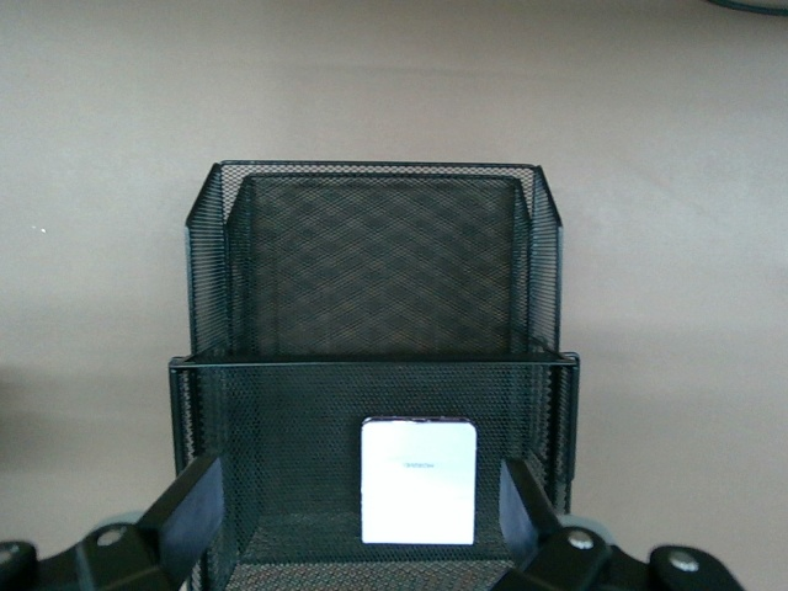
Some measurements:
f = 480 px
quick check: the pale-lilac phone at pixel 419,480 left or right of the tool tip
Right
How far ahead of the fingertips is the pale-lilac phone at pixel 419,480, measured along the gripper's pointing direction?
About 13.6 centimetres
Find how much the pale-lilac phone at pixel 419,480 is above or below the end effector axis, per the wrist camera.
Down 7.6 centimetres
